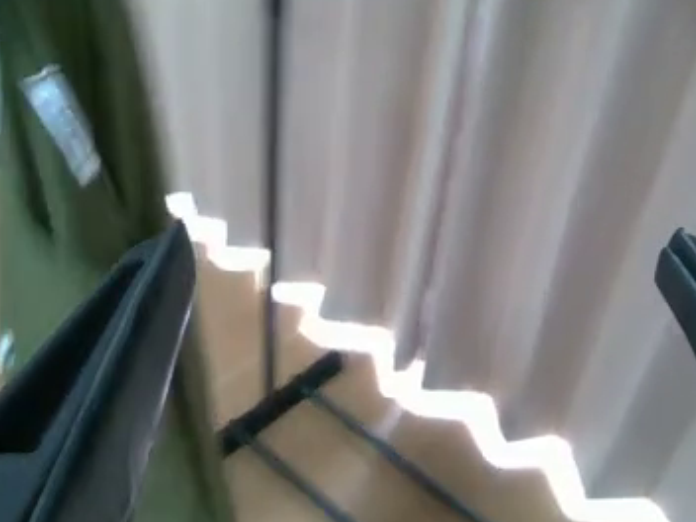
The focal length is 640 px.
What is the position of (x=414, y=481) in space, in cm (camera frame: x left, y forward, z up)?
(-11.2, 105.6, -36.6)

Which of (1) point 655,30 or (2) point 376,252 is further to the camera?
(2) point 376,252

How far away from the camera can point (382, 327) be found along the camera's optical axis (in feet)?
4.08

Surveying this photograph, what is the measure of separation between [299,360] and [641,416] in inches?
24.30

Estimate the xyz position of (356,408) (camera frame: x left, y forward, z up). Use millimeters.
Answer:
(-19, 1168, -268)

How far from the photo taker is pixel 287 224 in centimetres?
129.5

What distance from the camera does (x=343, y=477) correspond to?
106.6 centimetres

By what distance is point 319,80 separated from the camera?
3.478 feet

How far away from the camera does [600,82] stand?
780 millimetres

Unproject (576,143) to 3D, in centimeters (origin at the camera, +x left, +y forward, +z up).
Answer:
(-30.2, 83.7, 15.4)

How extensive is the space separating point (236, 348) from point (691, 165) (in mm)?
858

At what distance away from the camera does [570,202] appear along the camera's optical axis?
0.88 m

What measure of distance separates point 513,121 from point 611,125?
0.13 m

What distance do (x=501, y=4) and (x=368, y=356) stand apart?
27.21 inches

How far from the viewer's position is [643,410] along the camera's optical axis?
0.99 meters

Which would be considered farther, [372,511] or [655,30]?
[372,511]

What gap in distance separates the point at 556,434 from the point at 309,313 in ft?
1.76

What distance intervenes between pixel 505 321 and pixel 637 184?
0.35 m

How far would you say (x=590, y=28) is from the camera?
76.0 cm

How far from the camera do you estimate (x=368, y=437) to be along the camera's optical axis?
3.660ft
